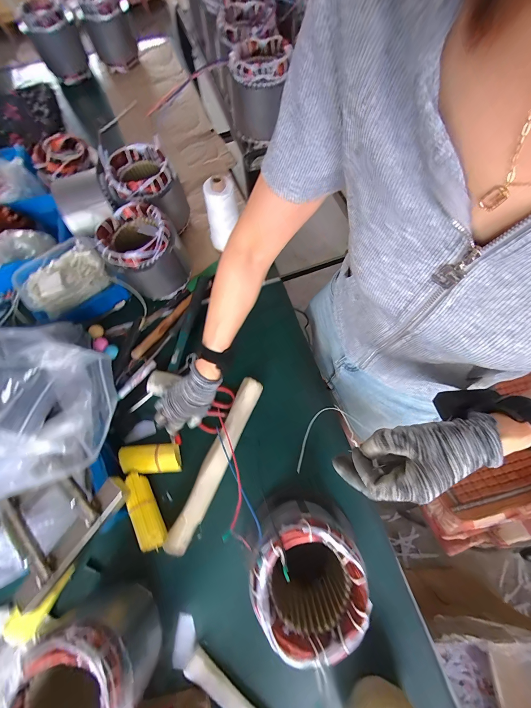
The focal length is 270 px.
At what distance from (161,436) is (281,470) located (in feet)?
0.864

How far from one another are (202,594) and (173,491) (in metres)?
0.222

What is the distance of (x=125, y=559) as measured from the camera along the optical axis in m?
0.502

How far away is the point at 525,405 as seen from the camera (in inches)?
10.32

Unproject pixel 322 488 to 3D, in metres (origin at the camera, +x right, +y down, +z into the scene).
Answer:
(0.112, 0.265, 0.529)

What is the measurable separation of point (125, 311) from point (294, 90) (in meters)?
0.588

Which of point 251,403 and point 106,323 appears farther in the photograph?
point 106,323

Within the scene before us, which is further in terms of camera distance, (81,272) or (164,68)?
(164,68)

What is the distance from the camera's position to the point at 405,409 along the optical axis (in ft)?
1.665

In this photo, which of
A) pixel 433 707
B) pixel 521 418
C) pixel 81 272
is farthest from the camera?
pixel 81 272

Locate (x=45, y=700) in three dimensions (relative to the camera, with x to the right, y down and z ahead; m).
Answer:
(-0.280, 0.442, 0.343)

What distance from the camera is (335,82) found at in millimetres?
197

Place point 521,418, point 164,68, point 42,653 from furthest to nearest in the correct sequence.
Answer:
1. point 164,68
2. point 42,653
3. point 521,418

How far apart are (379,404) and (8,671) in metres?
0.763

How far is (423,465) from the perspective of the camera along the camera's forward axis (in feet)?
0.817

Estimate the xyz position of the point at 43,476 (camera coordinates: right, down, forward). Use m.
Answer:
(-0.362, 0.199, 0.438)

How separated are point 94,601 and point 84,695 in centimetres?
9.7

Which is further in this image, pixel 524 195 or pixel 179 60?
pixel 179 60

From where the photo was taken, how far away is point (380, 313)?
13.30 inches

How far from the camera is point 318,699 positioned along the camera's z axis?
439mm

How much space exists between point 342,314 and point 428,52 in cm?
33.3

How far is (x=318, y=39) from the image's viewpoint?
186 mm

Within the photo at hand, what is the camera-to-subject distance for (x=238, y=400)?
1.810 ft
